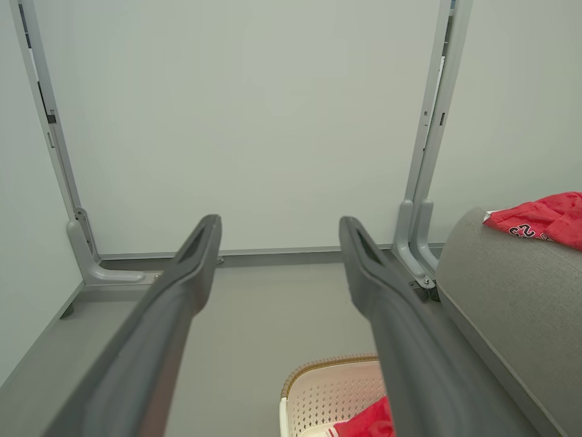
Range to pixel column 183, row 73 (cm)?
Pixel column 183, row 73 sits about 68.4 centimeters away.
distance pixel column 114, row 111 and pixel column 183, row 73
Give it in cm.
They're about 19.9 centimeters apart.
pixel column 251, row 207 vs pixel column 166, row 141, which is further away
Pixel column 251, row 207 is further.
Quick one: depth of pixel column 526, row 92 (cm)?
Depth: 83.1 centimeters.
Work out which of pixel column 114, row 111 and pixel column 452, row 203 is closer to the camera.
The closer one is pixel column 114, row 111.
